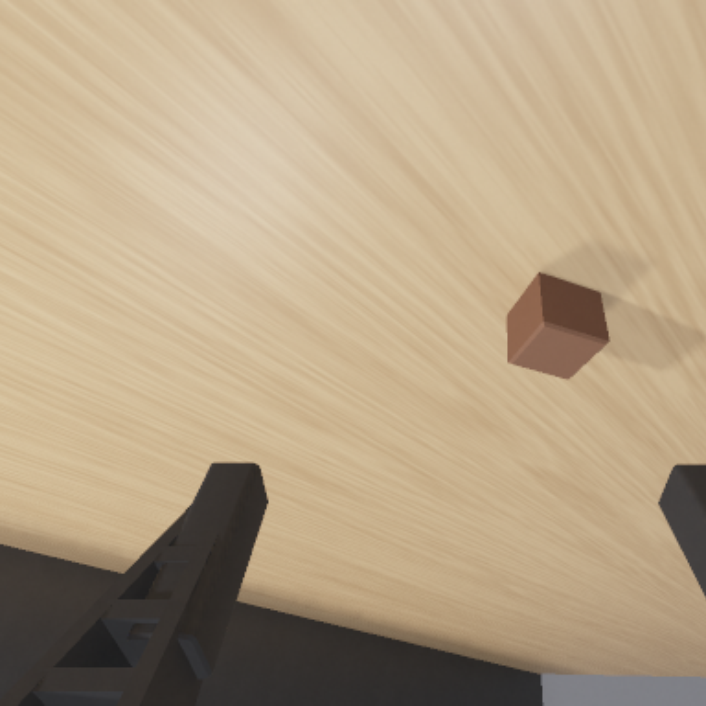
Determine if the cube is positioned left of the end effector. No
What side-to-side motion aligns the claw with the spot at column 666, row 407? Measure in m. Right: 0.124 m
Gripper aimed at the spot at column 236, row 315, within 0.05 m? No
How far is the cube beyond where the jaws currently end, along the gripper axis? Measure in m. 0.085 m
